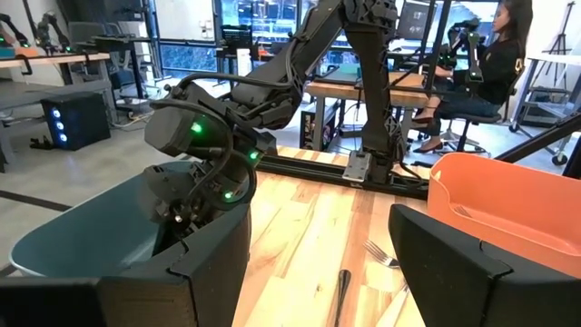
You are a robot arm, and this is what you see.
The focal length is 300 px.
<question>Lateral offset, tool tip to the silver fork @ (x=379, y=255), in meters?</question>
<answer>right by 0.130 m</answer>
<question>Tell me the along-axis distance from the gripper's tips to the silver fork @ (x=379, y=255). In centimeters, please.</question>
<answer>30.6 cm</answer>
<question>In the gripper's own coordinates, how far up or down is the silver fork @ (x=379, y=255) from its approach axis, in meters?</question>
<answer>down by 0.246 m</answer>
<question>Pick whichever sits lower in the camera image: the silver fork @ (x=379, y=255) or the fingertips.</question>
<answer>the silver fork @ (x=379, y=255)</answer>
